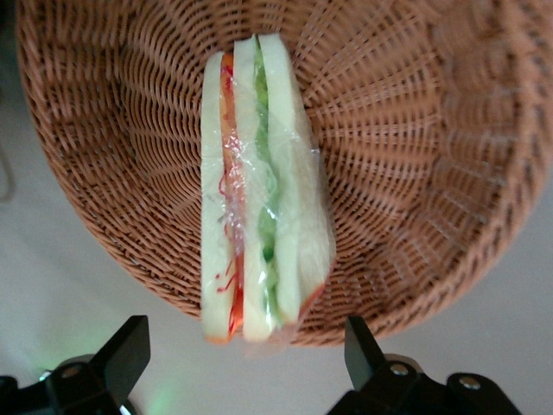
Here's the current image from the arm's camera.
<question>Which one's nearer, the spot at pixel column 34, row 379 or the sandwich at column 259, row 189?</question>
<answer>the sandwich at column 259, row 189</answer>
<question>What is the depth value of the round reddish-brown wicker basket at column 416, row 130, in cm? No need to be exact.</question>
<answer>19 centimeters</answer>
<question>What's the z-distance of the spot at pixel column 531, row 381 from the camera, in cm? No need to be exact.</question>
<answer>27 centimeters</answer>
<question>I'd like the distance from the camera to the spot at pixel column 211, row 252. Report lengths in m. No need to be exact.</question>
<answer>0.15 meters</answer>
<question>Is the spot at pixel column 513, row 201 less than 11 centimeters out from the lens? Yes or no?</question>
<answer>no</answer>
